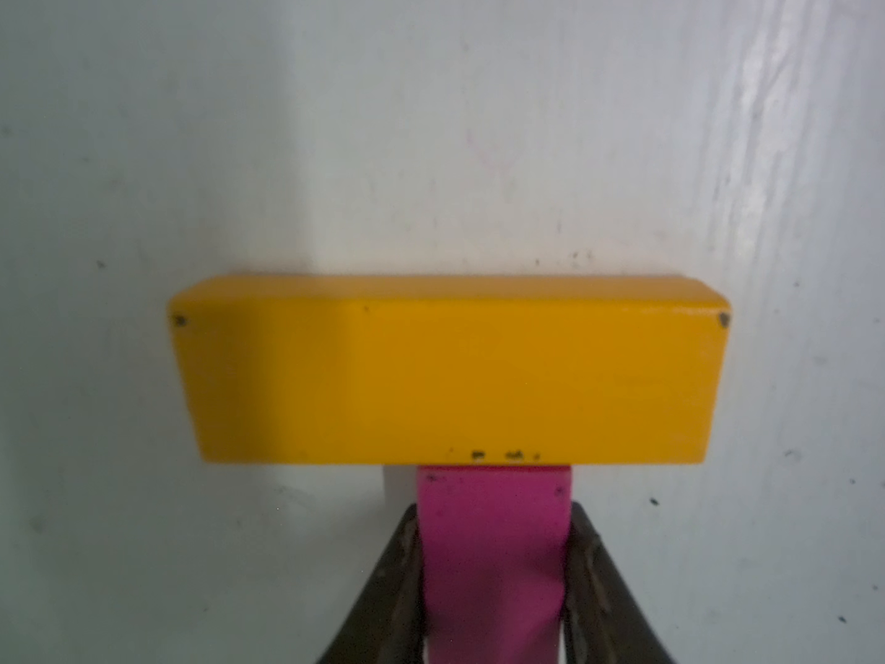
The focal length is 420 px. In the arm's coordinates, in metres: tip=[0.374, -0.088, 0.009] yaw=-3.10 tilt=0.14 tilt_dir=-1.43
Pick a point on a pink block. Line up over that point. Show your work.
Pink block: at (492, 570)
Going straight down, the gripper lands at: (498, 522)
Offset right in the picture ≈ -0.001 m
Offset up in the picture ≈ 0.003 m
Picture right, in the arm's axes = (cos(yaw), sin(yaw)) = (cos(-3.10), sin(-3.10)) = (-0.999, -0.042)
Picture up, in the arm's axes = (-sin(yaw), cos(yaw)) = (0.042, -0.999)
Move = offset right × picture right + offset up × picture up = -0.001 × (-0.999, -0.042) + 0.003 × (0.042, -0.999) = (0.001, -0.003) m
Target = tip + move = (0.374, -0.088) + (0.001, -0.003) = (0.375, -0.091) m
Length of the move = √(0.001² + (-0.003)²) = 0.003 m
Lined up to begin with (within 0.02 m)? 0.003 < 0.02, so yes
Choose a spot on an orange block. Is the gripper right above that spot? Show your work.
Orange block: at (451, 371)
Going straight down, the gripper lands at: (498, 522)
Offset right in the picture ≈ -0.008 m
Offset up in the picture ≈ 0.043 m
Picture right, in the arm's axes = (cos(yaw), sin(yaw)) = (cos(-3.10), sin(-3.10)) = (-0.999, -0.042)
Picture up, in the arm's axes = (-sin(yaw), cos(yaw)) = (0.042, -0.999)
Move = offset right × picture right + offset up × picture up = -0.008 × (-0.999, -0.042) + 0.043 × (0.042, -0.999) = (0.010, -0.043) m
Target = tip + move = (0.374, -0.088) + (0.010, -0.043) = (0.384, -0.131) m
Length of the move = √(0.010² + (-0.043)²) = 0.044 m
Lined up (within 0.02 m)? 0.044 ≥ 0.02, so no
